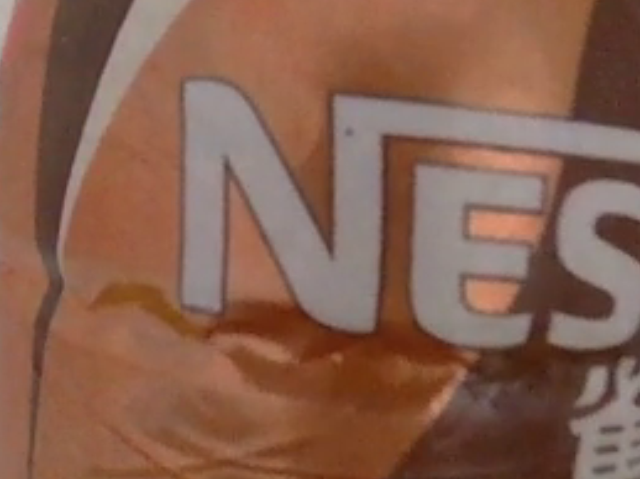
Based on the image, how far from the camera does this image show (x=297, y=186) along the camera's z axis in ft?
0.17

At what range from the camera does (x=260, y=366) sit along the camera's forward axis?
5.3 centimetres

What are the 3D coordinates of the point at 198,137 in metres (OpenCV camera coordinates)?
(-0.007, -0.006, 0.053)

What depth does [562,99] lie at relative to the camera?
57 mm

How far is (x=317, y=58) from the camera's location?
2.08 inches

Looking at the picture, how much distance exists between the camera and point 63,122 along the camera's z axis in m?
0.06

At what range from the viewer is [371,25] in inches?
2.09

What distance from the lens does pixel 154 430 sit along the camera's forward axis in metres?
0.05

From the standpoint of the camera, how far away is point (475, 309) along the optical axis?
0.06 m

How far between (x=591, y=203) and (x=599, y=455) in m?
0.01

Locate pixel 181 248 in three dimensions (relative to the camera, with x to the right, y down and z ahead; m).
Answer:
(-0.008, 0.000, 0.054)

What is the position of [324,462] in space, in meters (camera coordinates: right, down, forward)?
(0.000, 0.012, 0.053)

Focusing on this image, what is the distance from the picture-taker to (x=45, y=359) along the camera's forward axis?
0.188 ft

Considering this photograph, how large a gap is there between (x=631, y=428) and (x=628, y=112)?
0.02 m

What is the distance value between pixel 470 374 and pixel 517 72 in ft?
0.06

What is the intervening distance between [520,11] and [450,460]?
0.03 meters
